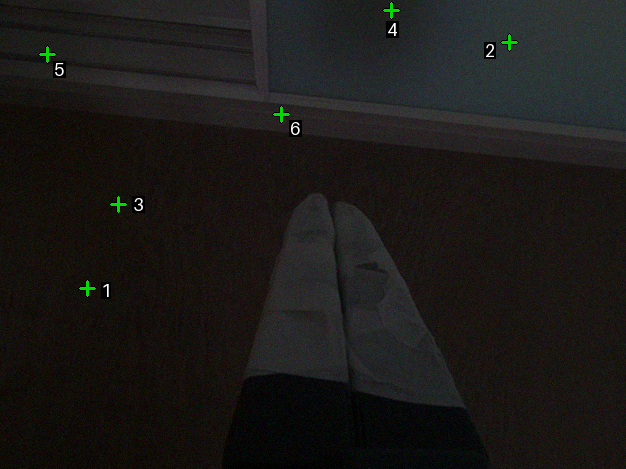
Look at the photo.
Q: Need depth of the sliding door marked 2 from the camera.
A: 45.5 cm
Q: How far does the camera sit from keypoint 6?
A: 64.3 cm
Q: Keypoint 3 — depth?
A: 63.6 cm
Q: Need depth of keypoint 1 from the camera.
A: 61.4 cm
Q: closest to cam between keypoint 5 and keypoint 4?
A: Keypoint 4
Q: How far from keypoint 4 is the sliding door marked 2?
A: 11.8 cm
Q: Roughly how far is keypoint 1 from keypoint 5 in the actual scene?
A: 29.7 cm
